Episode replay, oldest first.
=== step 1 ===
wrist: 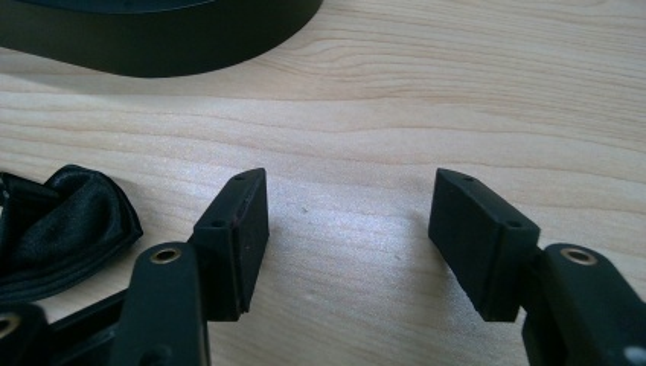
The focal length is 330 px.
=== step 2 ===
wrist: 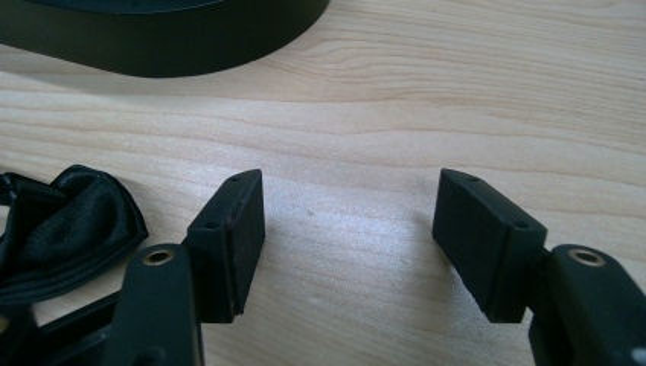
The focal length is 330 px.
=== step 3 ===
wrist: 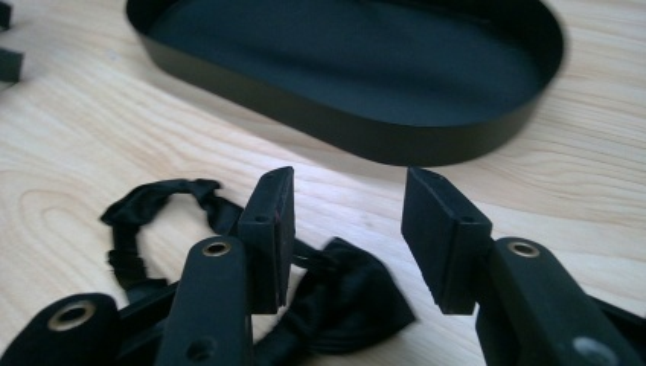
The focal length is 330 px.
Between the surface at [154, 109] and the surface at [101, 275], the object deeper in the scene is the surface at [154, 109].
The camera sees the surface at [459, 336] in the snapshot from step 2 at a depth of ten centimetres.
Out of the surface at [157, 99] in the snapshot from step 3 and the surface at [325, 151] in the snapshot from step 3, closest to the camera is the surface at [325, 151] in the snapshot from step 3.
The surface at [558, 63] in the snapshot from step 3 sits seventeen centimetres from the camera.
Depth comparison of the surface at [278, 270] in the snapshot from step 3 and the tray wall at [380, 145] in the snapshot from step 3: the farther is the tray wall at [380, 145] in the snapshot from step 3.
